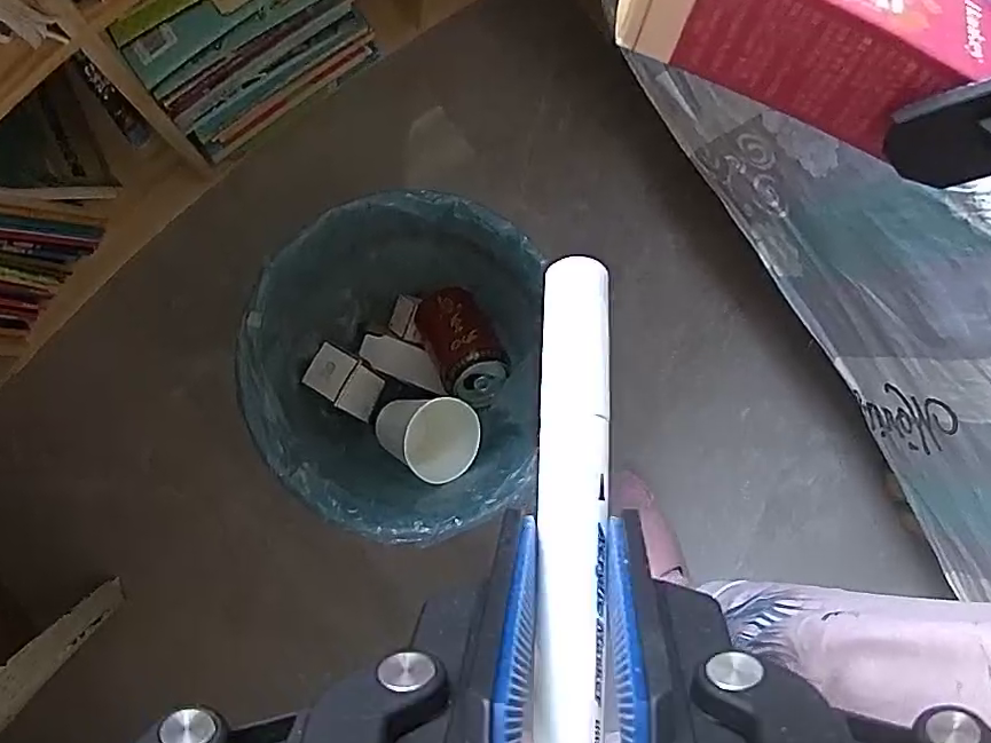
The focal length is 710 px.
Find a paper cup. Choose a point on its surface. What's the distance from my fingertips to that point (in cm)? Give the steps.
Where the fingertips would meet: pixel (570, 559), depth ≈ 13.1 cm
Paper cup: pixel (432, 439), depth ≈ 59.1 cm
Forward = object depth − fingertip depth = 59.1 − 13.1 = 46.0 cm
Right of the fingertips ≈ -11.8 cm
Down from the fingertips ≈ 2.0 cm
Straight-line distance = √(forward² + right² + down²) = √(46.0² + (-11.8)² + 2.0²) = 47.5 cm
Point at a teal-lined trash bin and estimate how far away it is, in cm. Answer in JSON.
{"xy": [293, 461], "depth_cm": 45.4}
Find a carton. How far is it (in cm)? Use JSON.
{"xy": [809, 2], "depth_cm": 9.2}
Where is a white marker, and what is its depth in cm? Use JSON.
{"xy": [568, 518], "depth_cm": 12.1}
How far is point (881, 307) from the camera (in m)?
0.581
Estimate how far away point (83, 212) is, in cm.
58.6
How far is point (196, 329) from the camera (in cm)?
68.0
